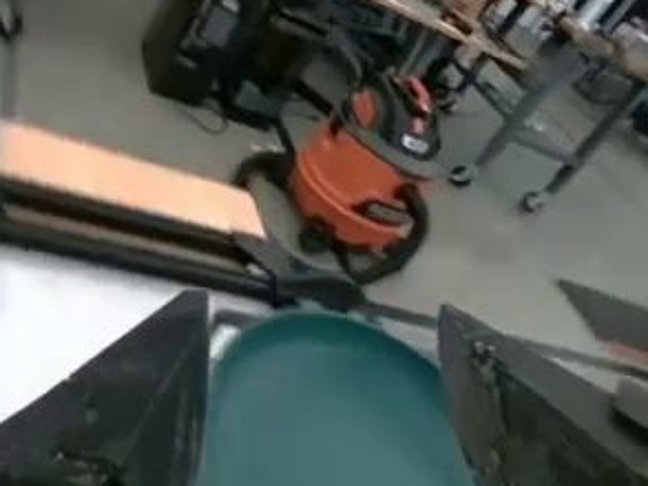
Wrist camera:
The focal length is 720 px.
Question: Can you see whether the spot at pixel column 231, row 27 or the teal plate at pixel column 332, row 434 is farther from the camera? Reply in plain English.
Answer: That would be the spot at pixel column 231, row 27.

Question: From this vantage point, how far off is the spot at pixel column 390, row 292? Reply in plain English.
Answer: It's 2.54 metres away.

Question: Is the spot at pixel column 618, row 153 more distant from the camera than 2.5 metres?
Answer: Yes.

Question: Which has more distance from the camera: the spot at pixel column 91, row 16 or the spot at pixel column 447, row 104? Reply in plain English.
Answer: I'd go with the spot at pixel column 447, row 104.

Question: distance from camera to the spot at pixel column 569, row 270? Reply in plain English.
Answer: The camera is 3.61 metres from the spot at pixel column 569, row 270.

Question: Depth reading at the spot at pixel column 427, row 5? Reply in plain English.
Answer: It's about 3.29 metres away.

Question: Could you work out the distance between the teal plate at pixel column 332, row 434 and the spot at pixel column 569, row 270? Reply in plain English.
Answer: roughly 3.45 metres

